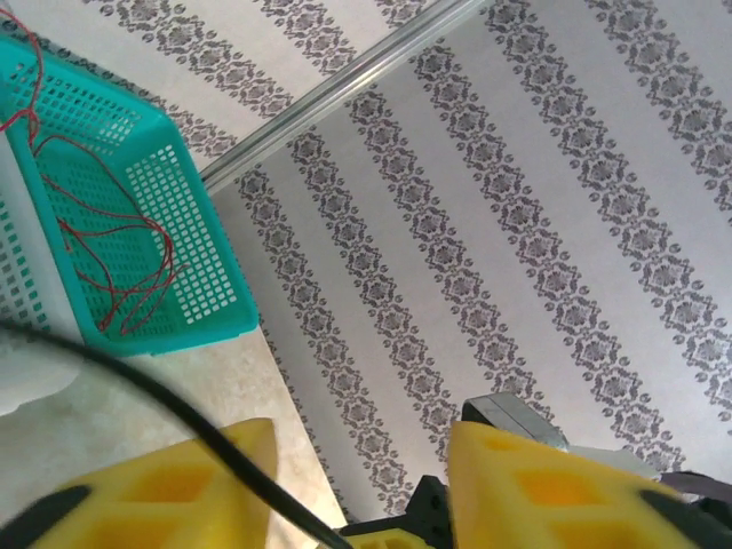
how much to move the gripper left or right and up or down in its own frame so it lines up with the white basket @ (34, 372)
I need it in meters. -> 0.243 meters left / 0.136 meters down
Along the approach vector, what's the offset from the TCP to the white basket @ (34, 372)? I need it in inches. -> Roughly 7.7 inches
